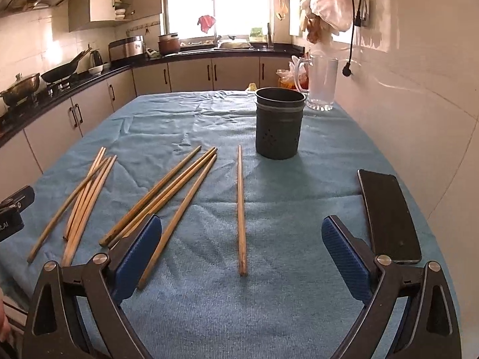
If the left and right halves of the photo were swapped, would the black phone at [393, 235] end up in the left half?
[1] no
[2] yes
[2]
If someone blew on the black phone from the side facing away from the middle of the photo, which way would it drift in the image, right or left?
[1] right
[2] left
[2]
A graduated filter darkens the photo progressively toward its top edge. Which of the black phone or the dark holder cup gets darkened more?
[1] the black phone
[2] the dark holder cup
[2]
